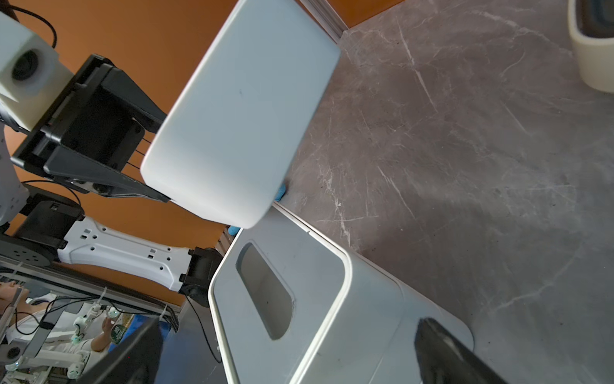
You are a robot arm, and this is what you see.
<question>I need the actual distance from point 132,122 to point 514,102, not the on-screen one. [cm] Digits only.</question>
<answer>43.1</answer>
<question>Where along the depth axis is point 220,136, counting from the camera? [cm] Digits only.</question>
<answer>11.5</answer>
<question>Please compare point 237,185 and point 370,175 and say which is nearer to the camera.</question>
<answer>point 237,185</answer>
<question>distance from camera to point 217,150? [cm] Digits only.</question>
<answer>11.5</answer>
